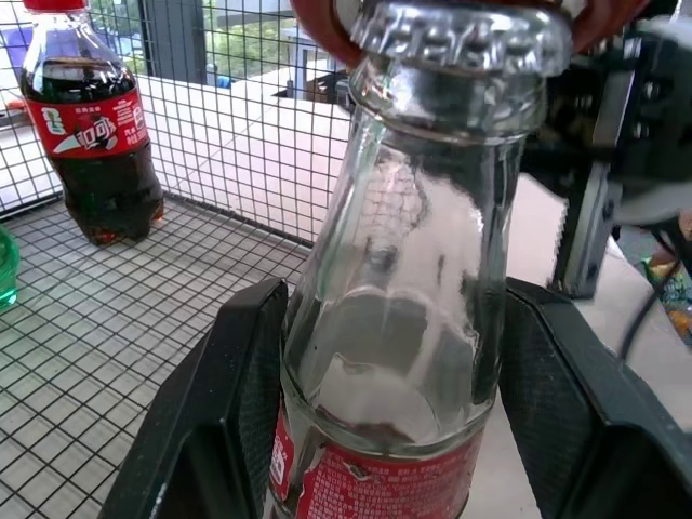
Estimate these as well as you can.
- Compute the norm of the vector from the spot at x=111, y=300 to the crimped metal cap at pixel x=460, y=39.
- 25 cm.
- Depth estimate for the crimped metal cap at pixel x=460, y=39, please.
- 6 cm.
- Is the spot at x=305, y=418 less than 3.5 cm out from the lens? Yes or no?
- No.
- How far away from the viewer does the spot at x=577, y=399 sit?
- 6 cm.
- Please compute the straight-line distance between the spot at x=371, y=250 and the spot at x=636, y=148.
- 9 cm.
- Tell me the distance from the viewpoint to the spot at x=111, y=300.
- 25 cm.
- The spot at x=636, y=148 — depth?
- 12 cm.
- Relative to the camera, is the spot at x=663, y=148 nearer than the spot at x=201, y=366? Yes or no?
- No.
